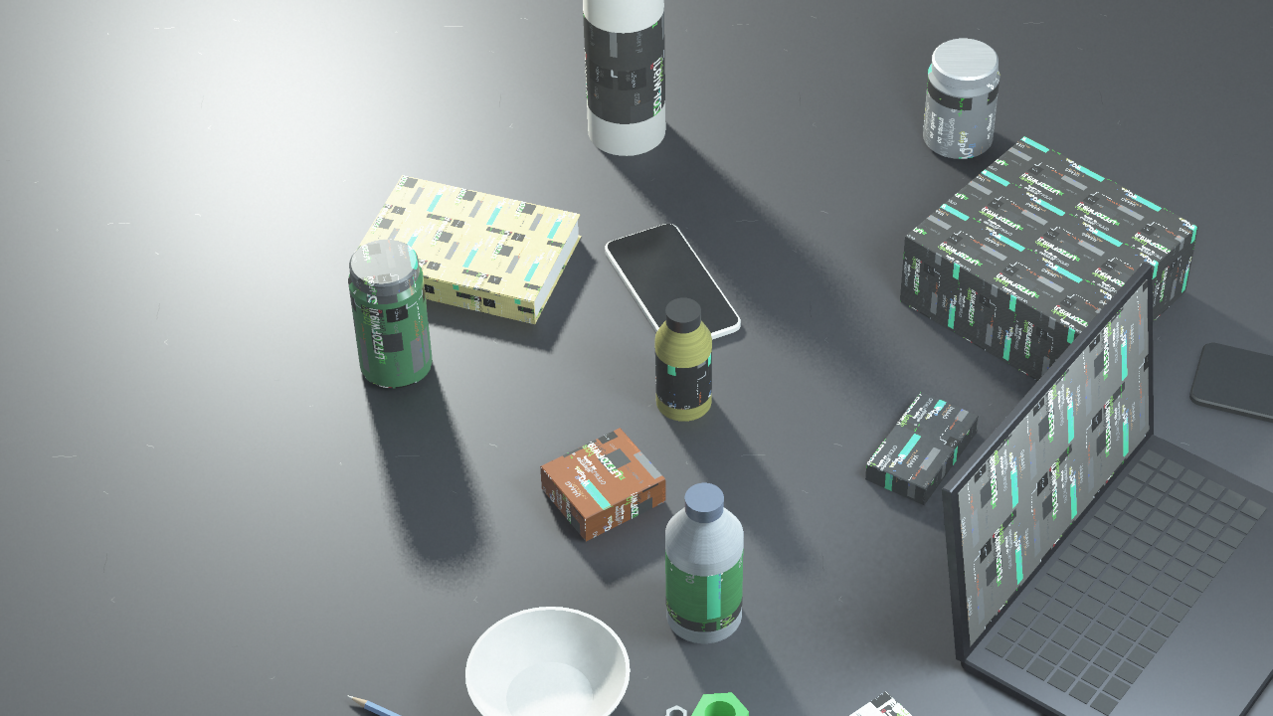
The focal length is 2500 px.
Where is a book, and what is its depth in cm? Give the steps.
Pixel: (479, 246)
Endpoints: (371, 226), (562, 270)
Apparent span = √((562 - 371)² + (270 - 226)²) = 196 px
Physical span ≈ 18.4 cm
Distance = focal length × physical span / apparent span = 2500 × 18.4 / 196 = 234.7 cm
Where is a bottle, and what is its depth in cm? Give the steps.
Pixel: (683, 362)
Endpoints: (655, 359), (711, 359)
Apparent span = 711 - 655 = 56 px
Physical span ≈ 4.7 cm
Distance = focal length × physical span / apparent span = 2500 × 4.7 / 56 = 209.8 cm
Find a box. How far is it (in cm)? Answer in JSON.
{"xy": [922, 447], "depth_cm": 212.0}
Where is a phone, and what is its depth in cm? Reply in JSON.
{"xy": [668, 276], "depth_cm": 229.1}
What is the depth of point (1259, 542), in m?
2.053
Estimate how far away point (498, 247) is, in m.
2.294
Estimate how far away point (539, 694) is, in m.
1.968
